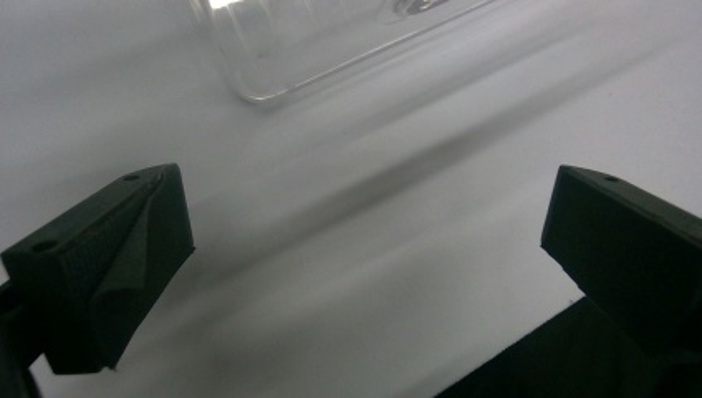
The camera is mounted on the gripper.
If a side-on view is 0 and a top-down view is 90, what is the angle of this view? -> 75°
